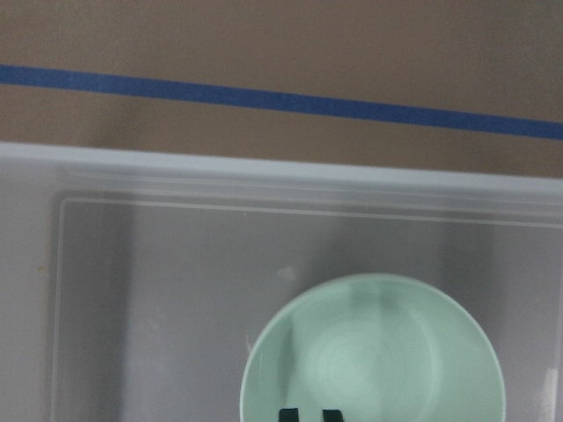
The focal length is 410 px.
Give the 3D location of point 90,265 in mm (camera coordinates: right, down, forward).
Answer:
(-108, 30, 231)

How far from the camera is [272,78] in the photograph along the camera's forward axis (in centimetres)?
24.1

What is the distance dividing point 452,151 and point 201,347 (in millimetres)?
191

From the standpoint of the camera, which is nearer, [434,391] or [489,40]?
[434,391]

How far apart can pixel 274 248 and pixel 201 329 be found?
63 mm

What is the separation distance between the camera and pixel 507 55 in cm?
25.5

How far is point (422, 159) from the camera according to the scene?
249 millimetres

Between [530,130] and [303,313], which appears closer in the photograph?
[303,313]

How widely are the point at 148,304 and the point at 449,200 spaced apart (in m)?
0.190

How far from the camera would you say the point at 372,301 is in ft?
0.754

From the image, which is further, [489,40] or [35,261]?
[489,40]

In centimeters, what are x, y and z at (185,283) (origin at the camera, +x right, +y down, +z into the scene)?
(-5.6, 4.0, 23.6)

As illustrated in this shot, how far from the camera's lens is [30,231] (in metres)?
0.228

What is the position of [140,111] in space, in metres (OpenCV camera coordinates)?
(-0.081, -0.058, 0.234)

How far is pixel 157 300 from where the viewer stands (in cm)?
23.5

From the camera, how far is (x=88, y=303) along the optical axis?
231mm

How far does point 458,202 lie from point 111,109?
0.699 ft

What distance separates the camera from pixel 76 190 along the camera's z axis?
23.0 cm

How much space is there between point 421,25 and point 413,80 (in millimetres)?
34

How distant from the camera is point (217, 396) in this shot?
0.238 m

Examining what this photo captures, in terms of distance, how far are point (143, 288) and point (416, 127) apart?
0.187 metres
